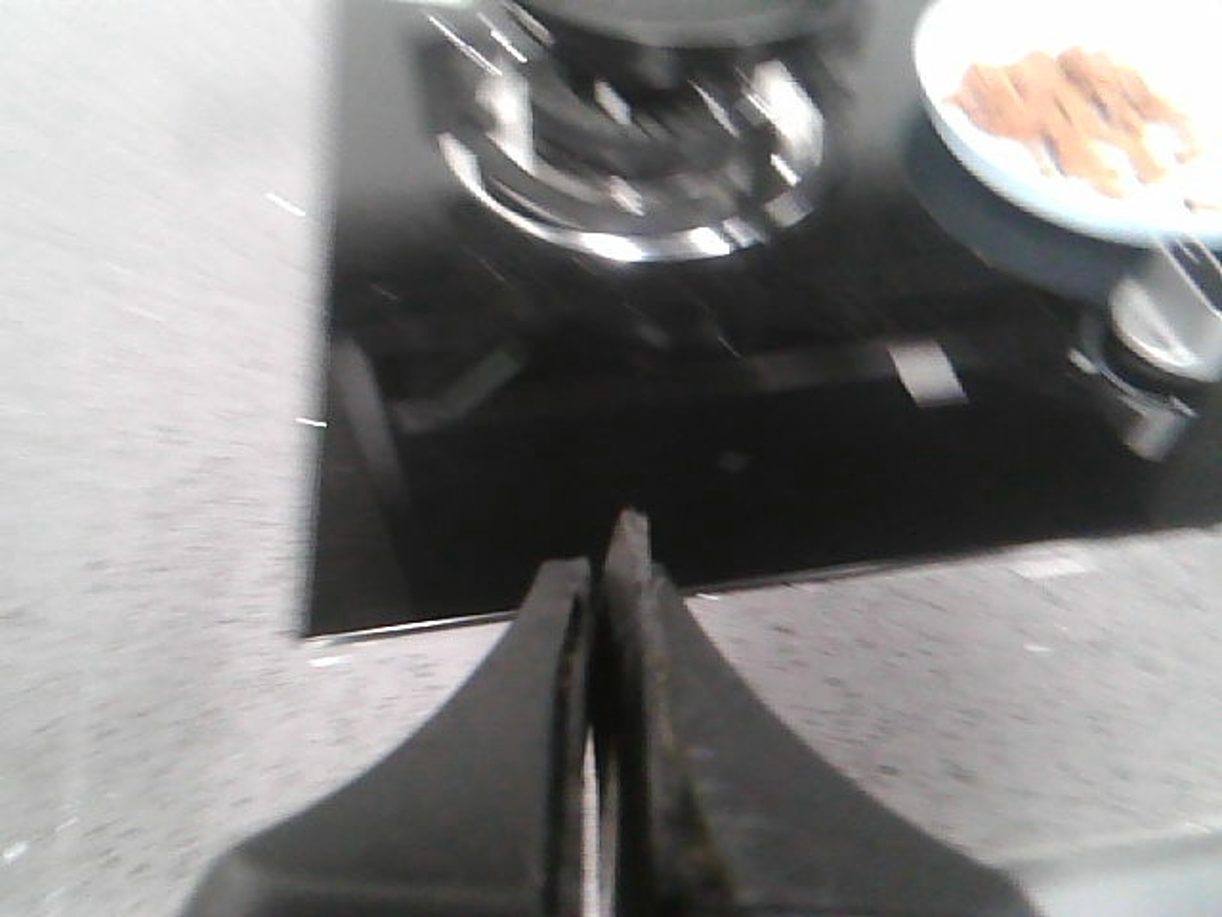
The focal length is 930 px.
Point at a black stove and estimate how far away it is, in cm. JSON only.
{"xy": [663, 266], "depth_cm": 38.4}
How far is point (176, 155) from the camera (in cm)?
43.9
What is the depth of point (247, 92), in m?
0.47
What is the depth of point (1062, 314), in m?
0.36
